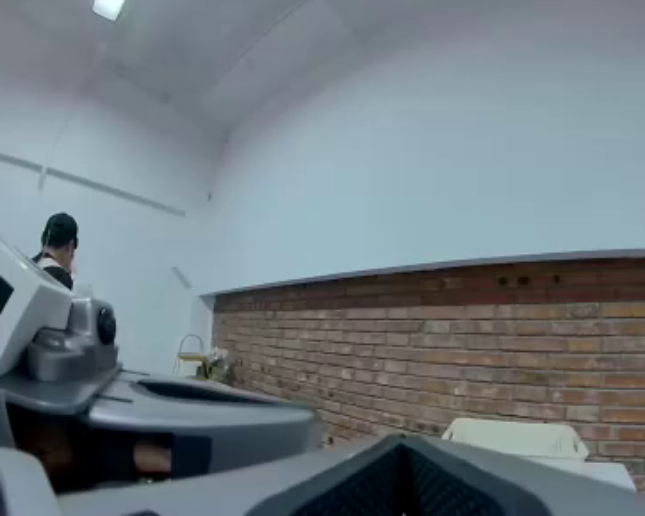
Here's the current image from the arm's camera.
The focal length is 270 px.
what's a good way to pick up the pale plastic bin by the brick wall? grip it firmly by the rim and lift it slowly, keeping it level in case there's something inside.
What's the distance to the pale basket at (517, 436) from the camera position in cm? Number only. 52.2
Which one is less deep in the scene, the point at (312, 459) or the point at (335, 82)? point at (312, 459)
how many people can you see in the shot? just one
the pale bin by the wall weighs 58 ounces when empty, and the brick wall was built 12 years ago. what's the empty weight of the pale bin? it weighs 58 ounces when empty.
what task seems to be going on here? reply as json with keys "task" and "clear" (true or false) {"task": "not clear, the view is mostly grey robot parts, a wall and a person in the background", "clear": false}
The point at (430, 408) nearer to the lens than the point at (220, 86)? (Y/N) Y
